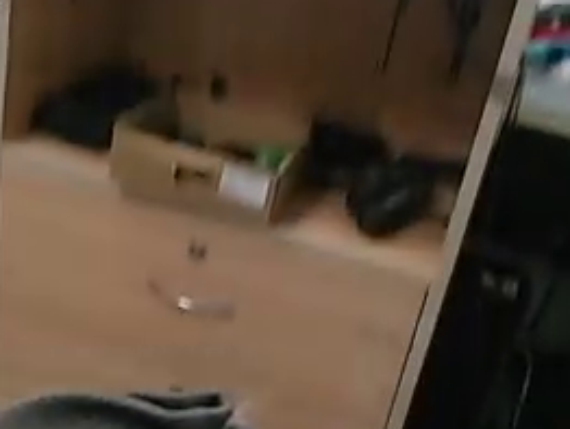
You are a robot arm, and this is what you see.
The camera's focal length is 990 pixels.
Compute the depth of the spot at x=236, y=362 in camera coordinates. 105.5 cm from the camera.
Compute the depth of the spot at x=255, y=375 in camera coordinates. 105.3 cm from the camera.
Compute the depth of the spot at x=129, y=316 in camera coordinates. 107.0 cm from the camera.
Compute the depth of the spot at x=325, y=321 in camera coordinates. 100.4 cm from the camera.
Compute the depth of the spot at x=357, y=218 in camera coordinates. 102.4 cm from the camera.
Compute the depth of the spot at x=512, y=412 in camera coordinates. 147.8 cm from the camera.
